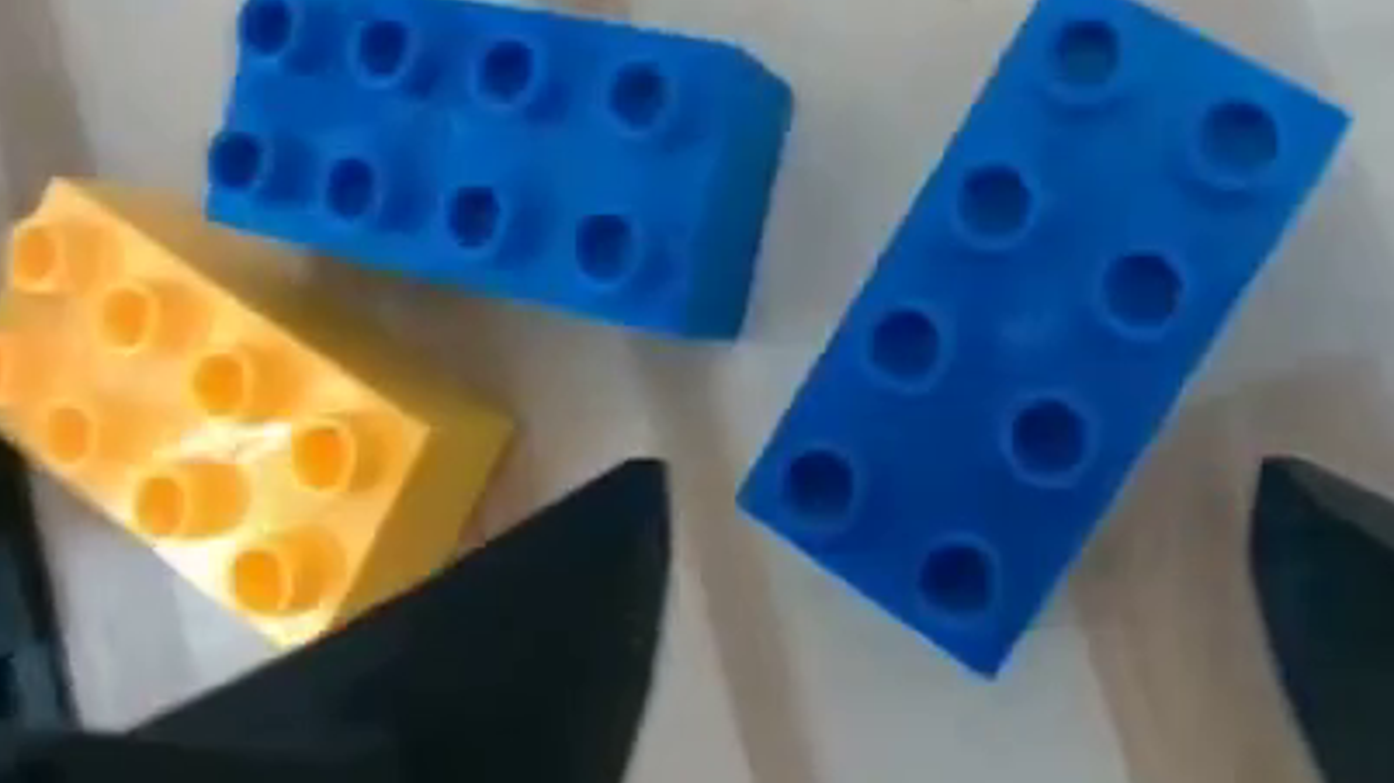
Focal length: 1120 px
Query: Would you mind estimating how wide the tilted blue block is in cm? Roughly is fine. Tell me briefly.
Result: 3 centimeters
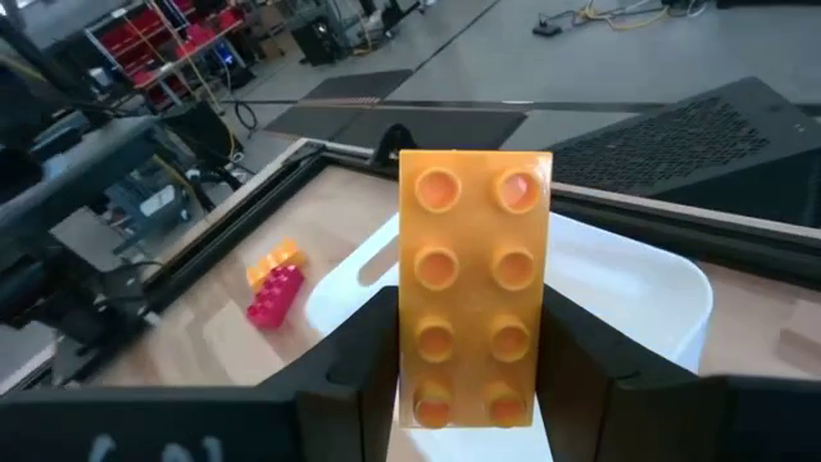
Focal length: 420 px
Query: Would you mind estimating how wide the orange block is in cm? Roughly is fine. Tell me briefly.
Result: 3 centimeters
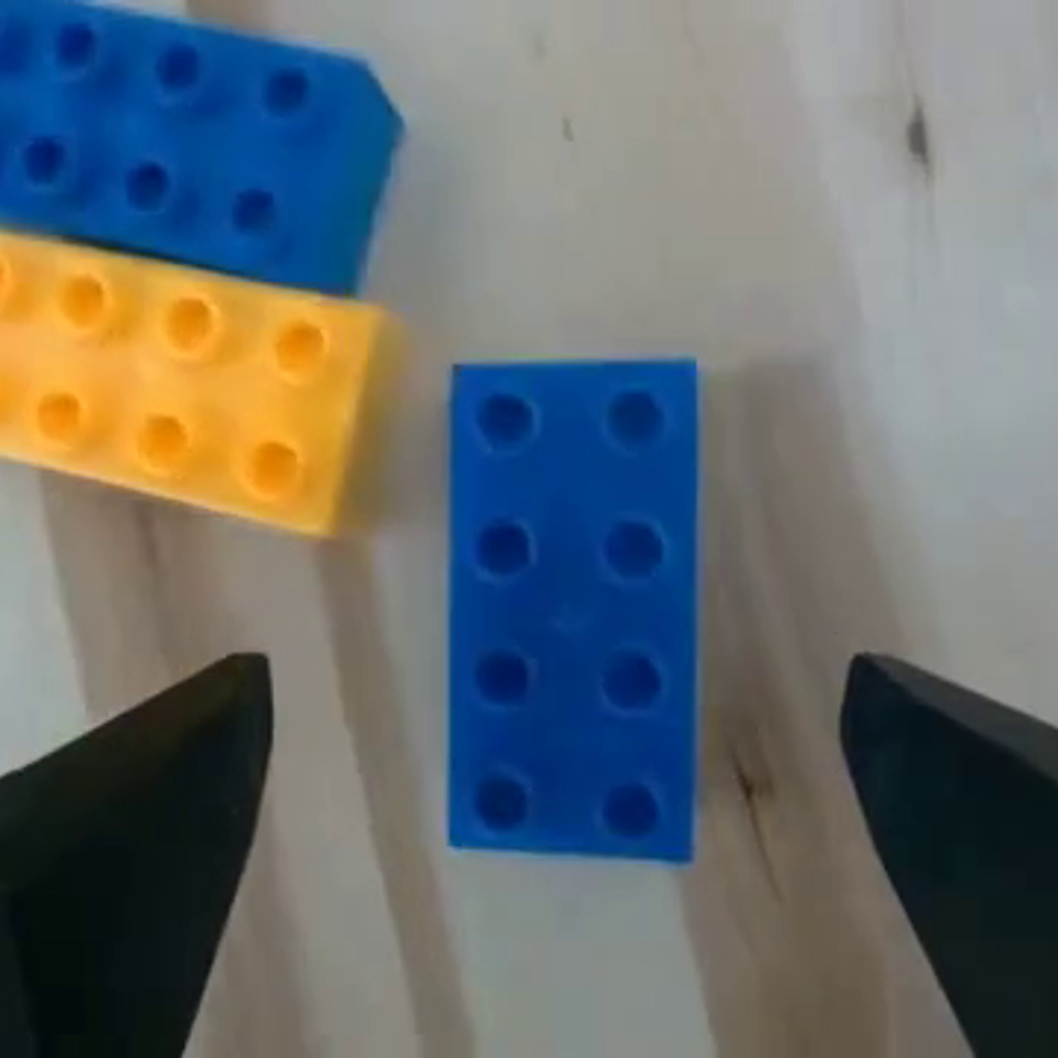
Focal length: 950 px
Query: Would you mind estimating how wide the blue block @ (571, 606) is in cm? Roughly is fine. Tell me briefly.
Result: 3 centimeters
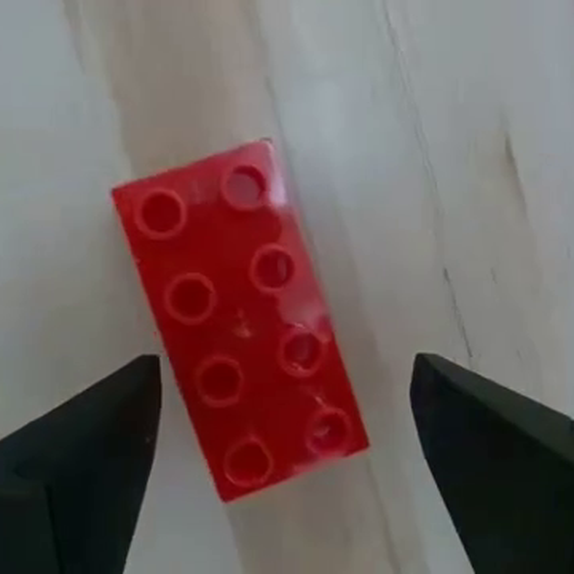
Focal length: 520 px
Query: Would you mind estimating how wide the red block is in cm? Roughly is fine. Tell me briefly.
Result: 3 centimeters
